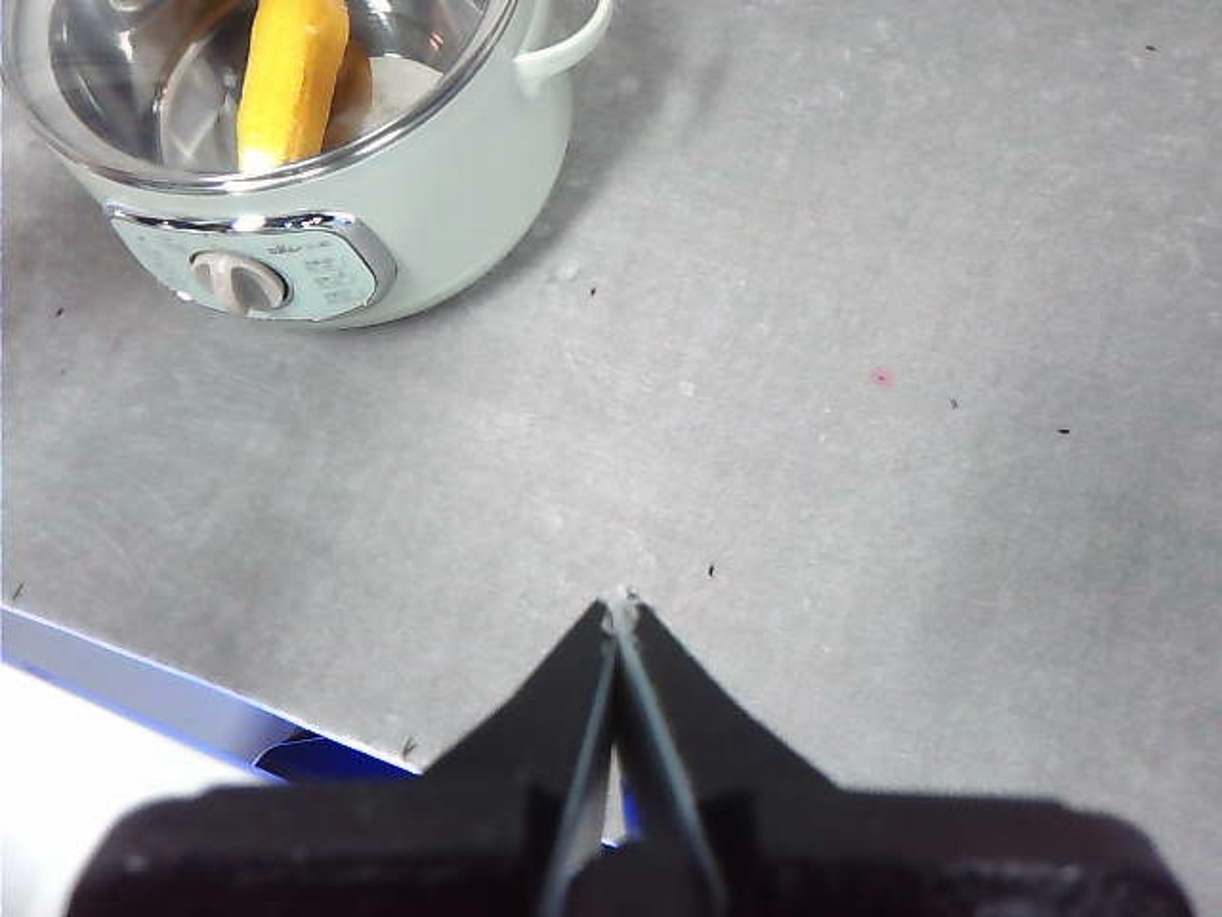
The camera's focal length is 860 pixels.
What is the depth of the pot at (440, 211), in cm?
38.1
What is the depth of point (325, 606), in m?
0.424
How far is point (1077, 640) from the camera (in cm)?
39.4
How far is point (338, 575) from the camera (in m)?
0.428
